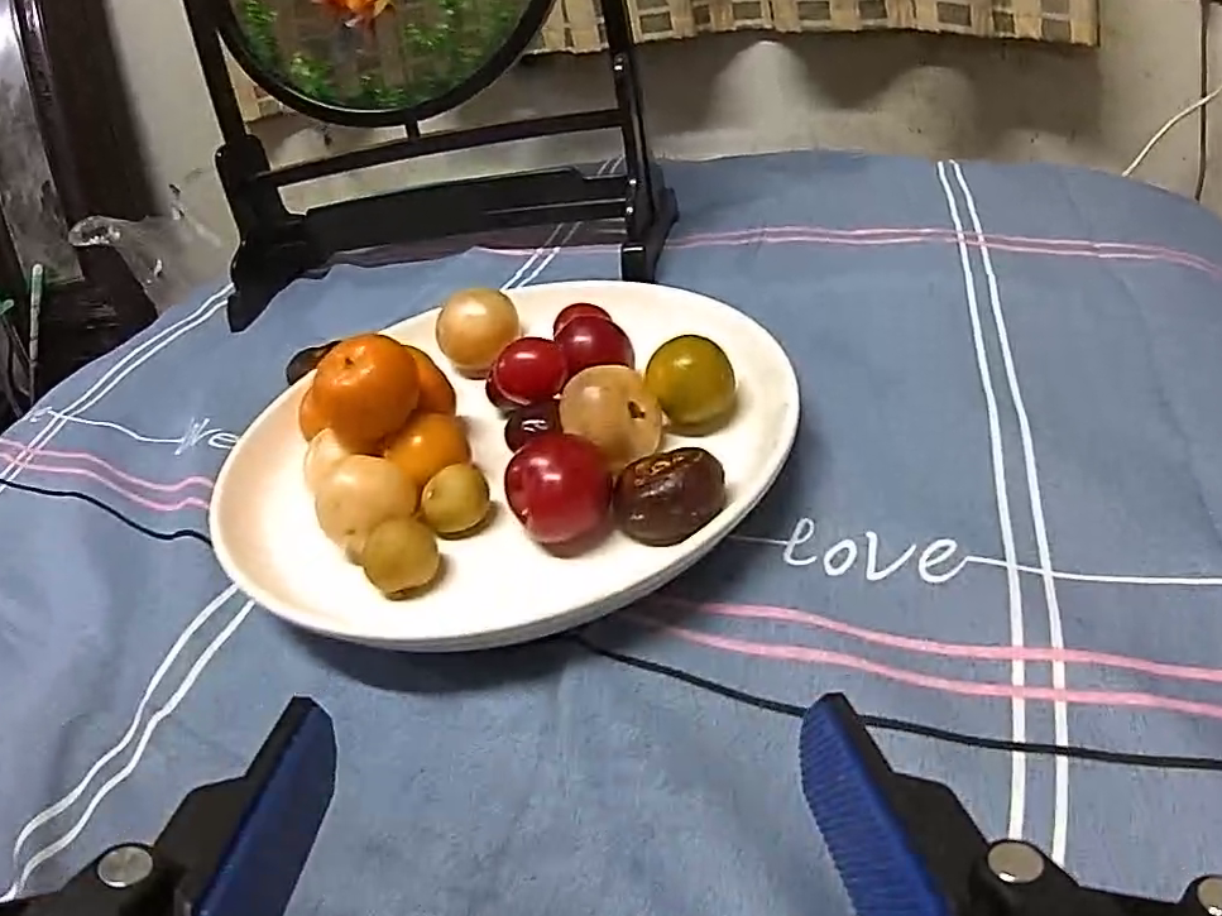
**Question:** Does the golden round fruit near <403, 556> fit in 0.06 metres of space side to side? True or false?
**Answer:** True

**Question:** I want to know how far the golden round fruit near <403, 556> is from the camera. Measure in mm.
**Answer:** ~275 millimetres

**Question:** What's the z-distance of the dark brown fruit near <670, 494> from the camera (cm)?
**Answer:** ~26.6 centimetres

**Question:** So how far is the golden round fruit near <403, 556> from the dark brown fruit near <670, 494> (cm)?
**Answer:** ~9.7 centimetres

